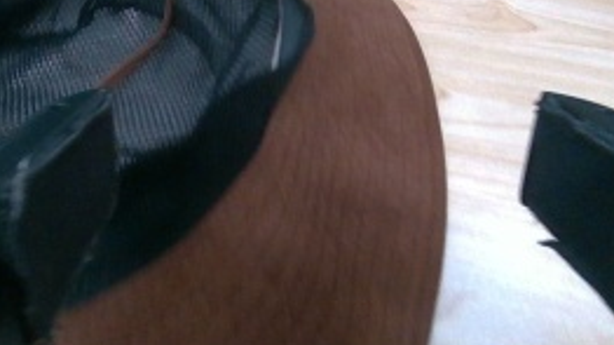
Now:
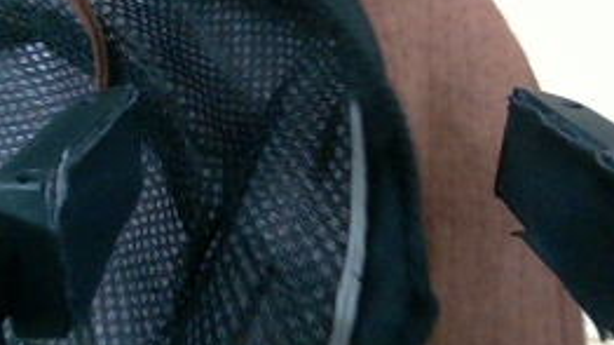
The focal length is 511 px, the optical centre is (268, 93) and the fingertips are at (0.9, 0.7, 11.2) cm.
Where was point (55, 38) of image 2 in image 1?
[139, 5]
